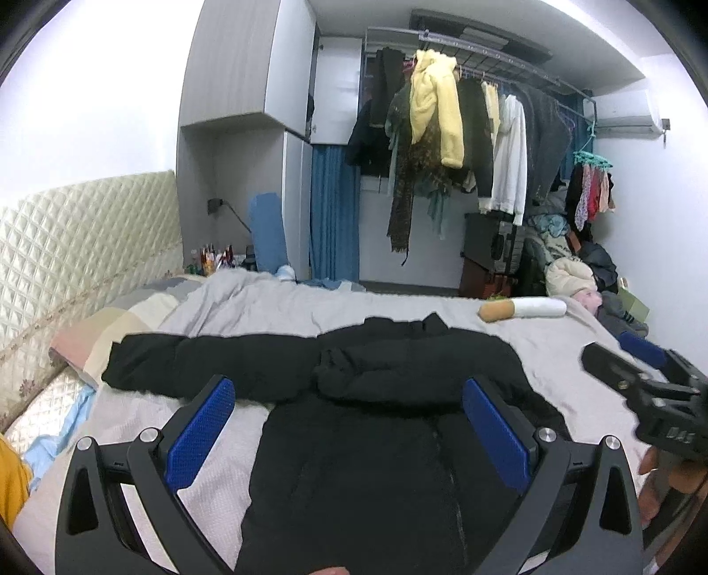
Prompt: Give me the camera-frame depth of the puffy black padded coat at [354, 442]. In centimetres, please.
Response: 39.9 centimetres

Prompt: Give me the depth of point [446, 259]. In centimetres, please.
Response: 246.3 centimetres

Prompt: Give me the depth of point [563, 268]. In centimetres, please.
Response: 153.6 centimetres

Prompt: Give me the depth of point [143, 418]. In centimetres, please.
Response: 36.7 centimetres

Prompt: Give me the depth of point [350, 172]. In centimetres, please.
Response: 207.7 centimetres

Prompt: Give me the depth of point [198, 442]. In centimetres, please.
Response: 7.4 centimetres

